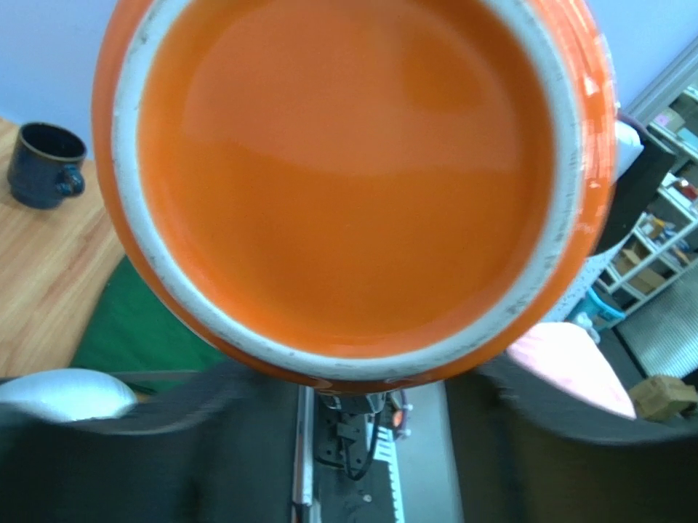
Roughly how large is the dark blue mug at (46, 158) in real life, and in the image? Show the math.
Real size ≈ 9.5 cm
Endpoints: (44, 209), (48, 124)
Size in pixels = √((48 - 44)² + (209 - 124)²) = 85 px
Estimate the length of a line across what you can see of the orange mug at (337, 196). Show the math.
Real size ≈ 8.4 cm
Endpoints: (103, 196), (608, 196)
Size in pixels = 608 - 103 = 505 px
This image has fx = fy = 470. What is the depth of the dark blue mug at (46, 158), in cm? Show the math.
Depth = focal length × real size / size in pixels = 470 × 9.5 / 85 = 52.5 cm
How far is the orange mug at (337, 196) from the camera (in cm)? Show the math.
Depth = focal length × real size / size in pixels = 470 × 8.4 / 505 = 7.8 cm
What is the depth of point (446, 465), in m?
0.642
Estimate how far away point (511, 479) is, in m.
0.069
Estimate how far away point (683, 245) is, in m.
3.576
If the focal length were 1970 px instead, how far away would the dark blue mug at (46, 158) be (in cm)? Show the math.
Depth = focal length × real size / size in pixels = 1970 × 9.5 / 85 = 220.2 cm
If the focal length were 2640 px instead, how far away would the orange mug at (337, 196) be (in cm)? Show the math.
Depth = focal length × real size / size in pixels = 2640 × 8.4 / 505 = 43.9 cm
